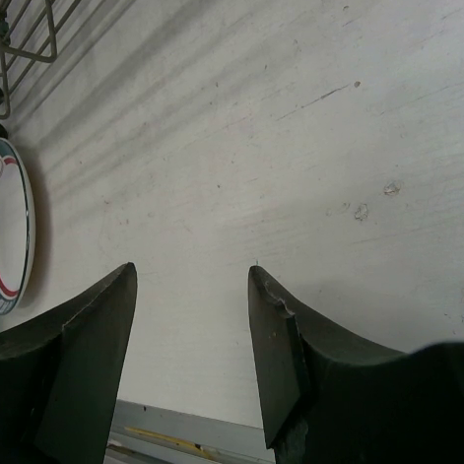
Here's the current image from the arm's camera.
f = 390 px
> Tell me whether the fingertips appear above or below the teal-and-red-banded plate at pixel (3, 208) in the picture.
Below.
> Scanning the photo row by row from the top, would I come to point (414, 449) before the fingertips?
No.
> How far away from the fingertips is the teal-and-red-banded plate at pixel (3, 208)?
0.41 metres.
